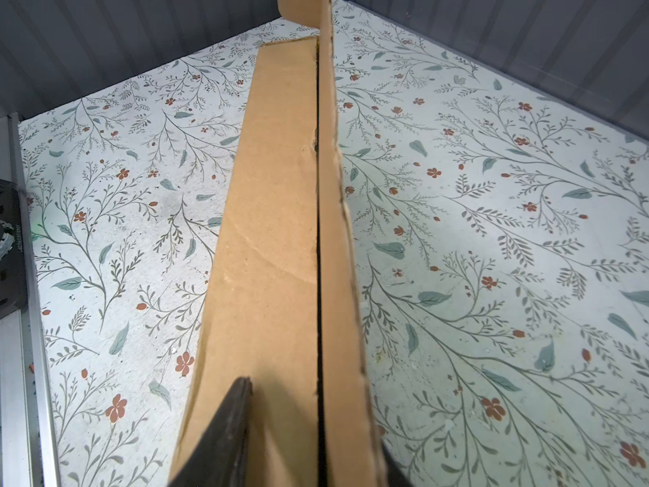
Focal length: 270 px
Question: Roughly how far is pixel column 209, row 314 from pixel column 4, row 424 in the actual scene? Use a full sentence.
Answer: The real-world distance between pixel column 209, row 314 and pixel column 4, row 424 is approximately 28.2 cm.

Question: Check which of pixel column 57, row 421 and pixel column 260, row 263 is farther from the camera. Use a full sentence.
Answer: Of pixel column 57, row 421 and pixel column 260, row 263, the camera is farther from pixel column 57, row 421.

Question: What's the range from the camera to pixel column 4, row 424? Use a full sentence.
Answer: Along the camera's viewing axis, pixel column 4, row 424 is 21.1 cm out.

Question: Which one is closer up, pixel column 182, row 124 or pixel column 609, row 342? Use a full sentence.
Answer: Between pixel column 182, row 124 and pixel column 609, row 342, the one closer to the camera is pixel column 609, row 342.

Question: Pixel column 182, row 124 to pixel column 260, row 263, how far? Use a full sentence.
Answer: Going straight from pixel column 182, row 124 to pixel column 260, row 263 covers 40.2 cm.

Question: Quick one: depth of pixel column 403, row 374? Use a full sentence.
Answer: Pixel column 403, row 374 appears at a camera distance of 25.0 cm.

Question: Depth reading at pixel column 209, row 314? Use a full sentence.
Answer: The z-distance from the camera to pixel column 209, row 314 is 11.0 cm.

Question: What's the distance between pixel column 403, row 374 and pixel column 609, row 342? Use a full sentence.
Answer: The vector from pixel column 403, row 374 to pixel column 609, row 342 has a length of 18.1 cm.

